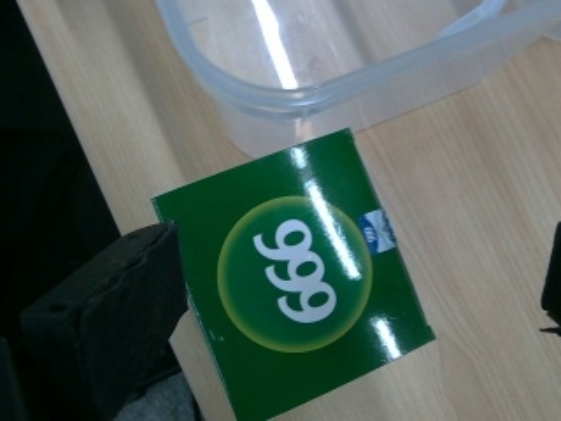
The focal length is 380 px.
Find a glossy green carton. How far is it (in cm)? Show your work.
Location: (305, 304)
Endpoints: (251, 162), (337, 386)
Span in pixels = √((337 - 251)² + (386 - 162)²) = 240 px
Physical span ≈ 8.4 cm
Depth = focal length · physical span / span in pixels = 380 · 8.4 / 240 = 13.3 cm
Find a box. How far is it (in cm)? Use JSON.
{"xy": [312, 67], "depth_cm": 23.0}
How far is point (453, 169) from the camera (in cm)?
23.4
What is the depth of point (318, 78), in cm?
23.0
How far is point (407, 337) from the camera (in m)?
0.137
